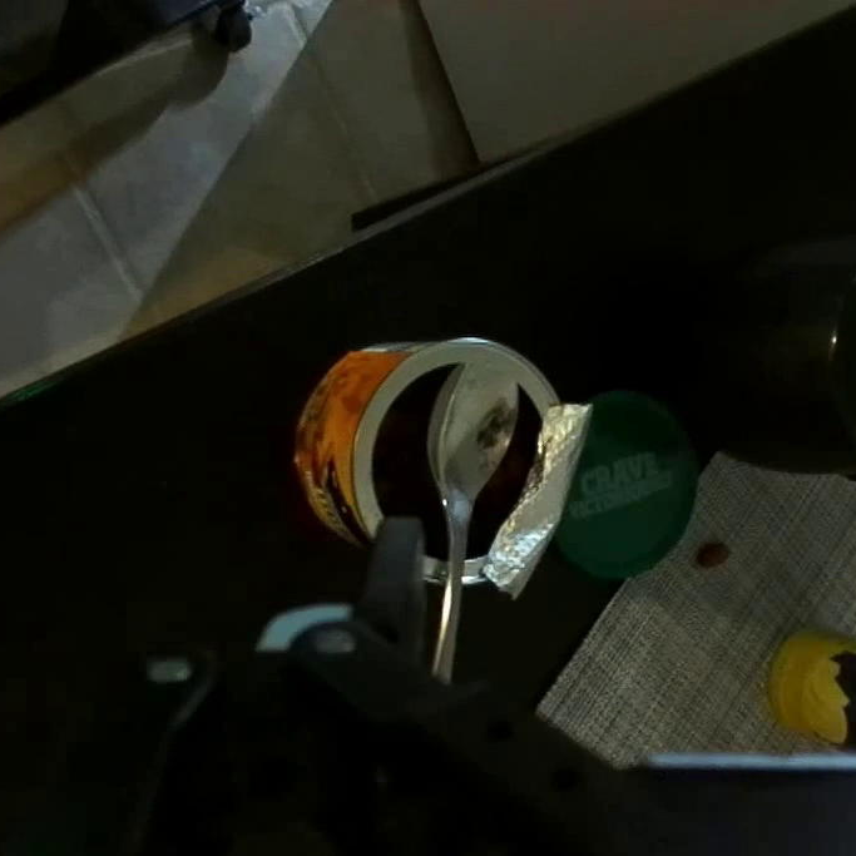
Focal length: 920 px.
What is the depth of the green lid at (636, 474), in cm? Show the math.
Physical size ≈ 8.7 cm
Endpoints: (607, 579), (657, 400)
Size in the image = √((657 - 607)² + (579 - 400)²) = 186 px
Depth = focal length × physical size / size in the image = 920 × 8.7 / 186 = 43.0 cm
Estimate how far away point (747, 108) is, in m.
0.451
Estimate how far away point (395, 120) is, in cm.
116.2
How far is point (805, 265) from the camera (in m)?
0.371
